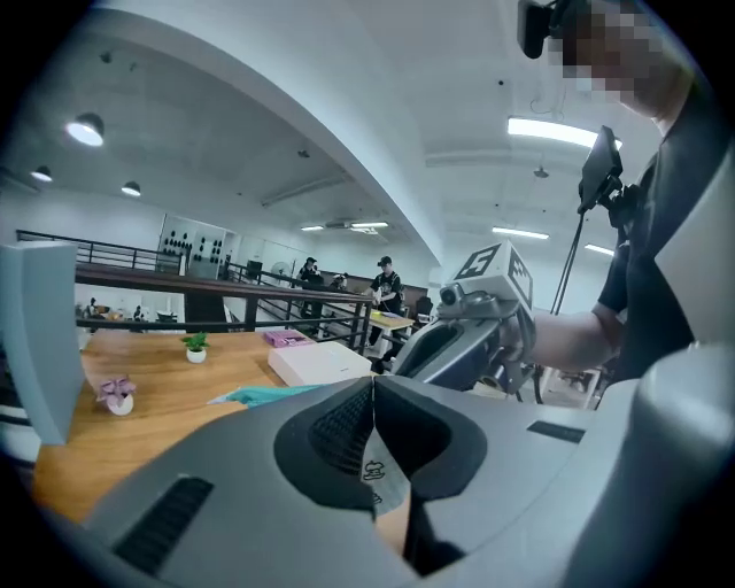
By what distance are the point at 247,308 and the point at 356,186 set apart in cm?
359.5

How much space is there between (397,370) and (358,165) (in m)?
1.602

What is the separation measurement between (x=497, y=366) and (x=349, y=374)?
1.650 ft

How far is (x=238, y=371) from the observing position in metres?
0.448

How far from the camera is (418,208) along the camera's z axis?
2474 millimetres

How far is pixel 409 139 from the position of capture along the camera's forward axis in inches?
73.48

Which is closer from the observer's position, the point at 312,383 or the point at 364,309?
the point at 312,383

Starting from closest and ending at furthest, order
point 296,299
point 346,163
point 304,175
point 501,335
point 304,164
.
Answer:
point 501,335, point 296,299, point 346,163, point 304,164, point 304,175

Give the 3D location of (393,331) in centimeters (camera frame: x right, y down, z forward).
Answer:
(27.6, 44.1, 189.6)

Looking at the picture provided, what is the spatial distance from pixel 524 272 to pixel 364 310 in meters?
1.883

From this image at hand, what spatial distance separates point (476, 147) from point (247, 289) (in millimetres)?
3303

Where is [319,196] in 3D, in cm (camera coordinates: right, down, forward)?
(-128.8, -251.6, 414.3)

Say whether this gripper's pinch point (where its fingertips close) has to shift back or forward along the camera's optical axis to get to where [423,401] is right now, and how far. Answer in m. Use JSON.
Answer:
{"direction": "back", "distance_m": 0.040}

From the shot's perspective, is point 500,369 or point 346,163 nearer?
point 500,369

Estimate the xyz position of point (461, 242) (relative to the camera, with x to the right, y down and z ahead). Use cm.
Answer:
(249.9, -133.4, 426.7)

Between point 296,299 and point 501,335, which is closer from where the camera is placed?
point 501,335

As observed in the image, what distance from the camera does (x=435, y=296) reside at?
4.490m

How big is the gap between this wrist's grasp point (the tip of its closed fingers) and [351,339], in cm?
181.0

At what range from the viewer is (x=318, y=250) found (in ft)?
19.047

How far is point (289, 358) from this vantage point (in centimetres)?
52.0

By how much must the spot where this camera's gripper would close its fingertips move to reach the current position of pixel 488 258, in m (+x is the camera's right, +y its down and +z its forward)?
(0.123, -0.090, 0.055)

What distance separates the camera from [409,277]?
4.981 m

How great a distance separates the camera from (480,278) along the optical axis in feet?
0.511

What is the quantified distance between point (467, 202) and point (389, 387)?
432.3 centimetres

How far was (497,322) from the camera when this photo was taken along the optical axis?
13.3cm

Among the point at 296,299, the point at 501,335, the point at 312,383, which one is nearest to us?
the point at 501,335

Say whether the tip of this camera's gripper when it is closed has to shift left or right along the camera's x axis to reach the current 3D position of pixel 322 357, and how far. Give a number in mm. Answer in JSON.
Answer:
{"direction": "left", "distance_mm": 179}
